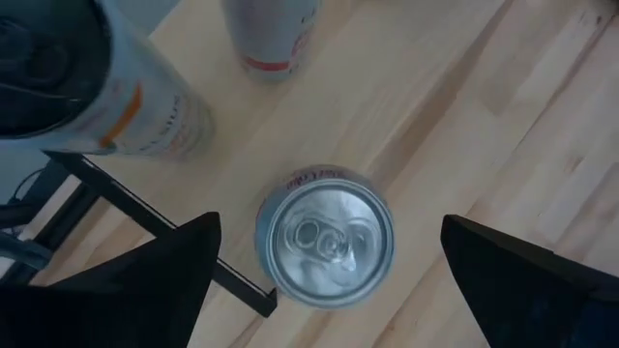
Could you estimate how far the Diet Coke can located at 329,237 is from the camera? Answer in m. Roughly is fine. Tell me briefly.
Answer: The camera sees the Diet Coke can located at 329,237 at a depth of 0.13 meters.
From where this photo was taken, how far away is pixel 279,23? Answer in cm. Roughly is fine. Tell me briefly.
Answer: The distance from the camera to pixel 279,23 is 15 centimeters.
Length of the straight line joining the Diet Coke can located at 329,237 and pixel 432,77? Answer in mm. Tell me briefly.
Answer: From the Diet Coke can located at 329,237 to pixel 432,77 it is 197 millimeters.
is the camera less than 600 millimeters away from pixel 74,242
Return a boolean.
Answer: true
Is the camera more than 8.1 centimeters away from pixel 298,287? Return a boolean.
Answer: true
